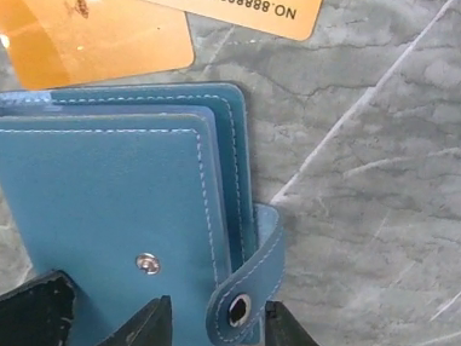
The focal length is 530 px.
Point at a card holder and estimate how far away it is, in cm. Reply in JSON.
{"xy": [120, 160], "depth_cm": 14.9}
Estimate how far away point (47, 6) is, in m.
0.142
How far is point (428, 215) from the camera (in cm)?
17.0
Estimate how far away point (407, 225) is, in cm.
17.3
